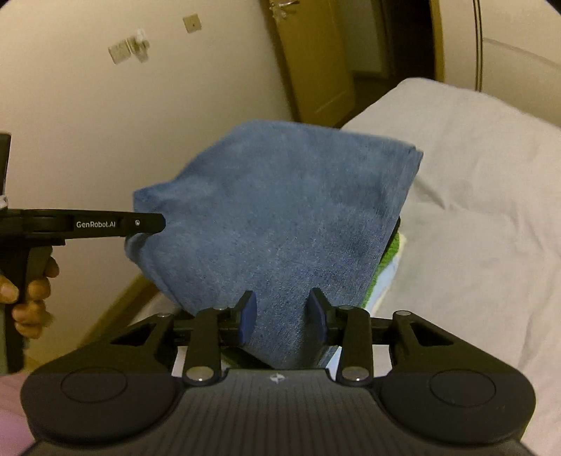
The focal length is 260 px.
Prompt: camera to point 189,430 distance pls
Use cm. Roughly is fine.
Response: 4 cm, roughly.

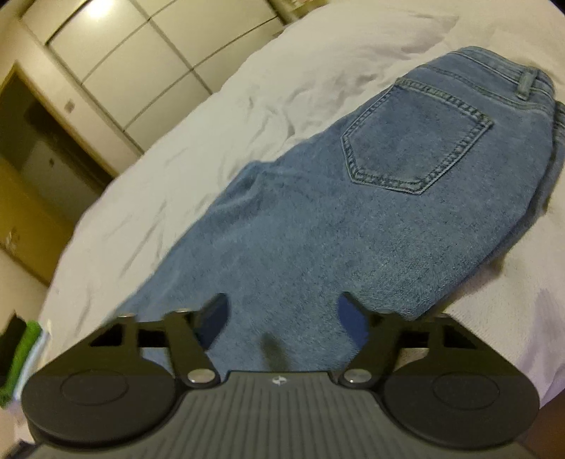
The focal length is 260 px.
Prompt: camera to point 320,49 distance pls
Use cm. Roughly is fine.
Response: 42 cm, roughly.

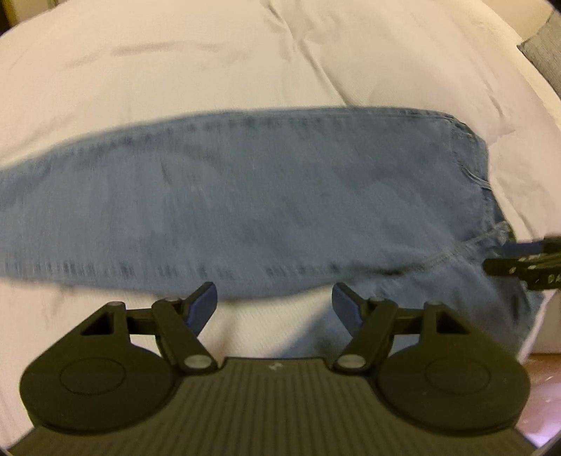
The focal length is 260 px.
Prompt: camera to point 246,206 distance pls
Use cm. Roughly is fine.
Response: 26 cm, roughly.

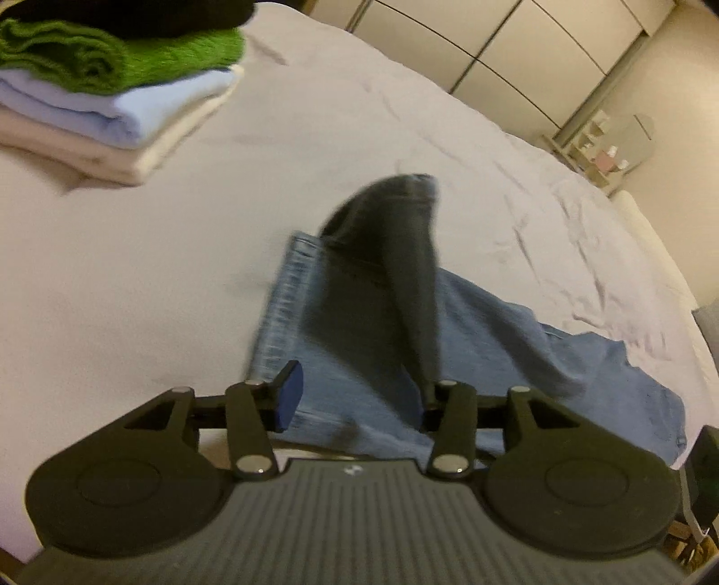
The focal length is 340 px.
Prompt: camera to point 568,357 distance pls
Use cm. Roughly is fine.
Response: 33 cm, roughly.

